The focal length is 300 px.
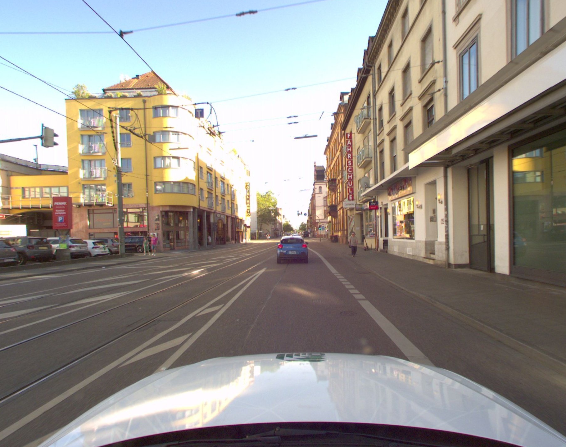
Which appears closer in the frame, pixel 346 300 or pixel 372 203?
pixel 346 300

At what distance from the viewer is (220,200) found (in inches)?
1871

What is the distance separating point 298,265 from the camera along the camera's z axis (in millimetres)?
14648

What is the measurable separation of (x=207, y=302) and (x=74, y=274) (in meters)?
10.4

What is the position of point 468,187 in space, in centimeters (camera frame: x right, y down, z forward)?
(661, -125, 1050)

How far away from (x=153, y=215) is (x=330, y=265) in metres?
25.7

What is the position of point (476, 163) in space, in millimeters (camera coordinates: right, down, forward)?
(6589, -2013, 10026)

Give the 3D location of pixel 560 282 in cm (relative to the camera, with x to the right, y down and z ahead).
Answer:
(583, 121, 600)

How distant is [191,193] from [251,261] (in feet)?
67.8

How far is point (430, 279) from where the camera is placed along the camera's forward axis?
893 cm

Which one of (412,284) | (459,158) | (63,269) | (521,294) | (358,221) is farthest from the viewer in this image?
(358,221)

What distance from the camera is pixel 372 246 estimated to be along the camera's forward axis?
2260 centimetres

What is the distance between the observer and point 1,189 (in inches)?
1392

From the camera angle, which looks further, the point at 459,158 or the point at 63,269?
the point at 63,269

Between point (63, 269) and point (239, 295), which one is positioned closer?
point (239, 295)

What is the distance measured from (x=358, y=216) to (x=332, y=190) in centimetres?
1740

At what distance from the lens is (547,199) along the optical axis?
35.4 metres

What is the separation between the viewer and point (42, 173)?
1414 inches

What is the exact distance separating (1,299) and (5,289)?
2.36 metres

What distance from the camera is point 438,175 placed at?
11.6 metres

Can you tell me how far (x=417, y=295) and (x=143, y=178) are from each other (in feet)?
109

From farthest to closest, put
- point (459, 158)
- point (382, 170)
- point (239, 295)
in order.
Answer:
point (382, 170) → point (459, 158) → point (239, 295)

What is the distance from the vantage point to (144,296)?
7.92 meters
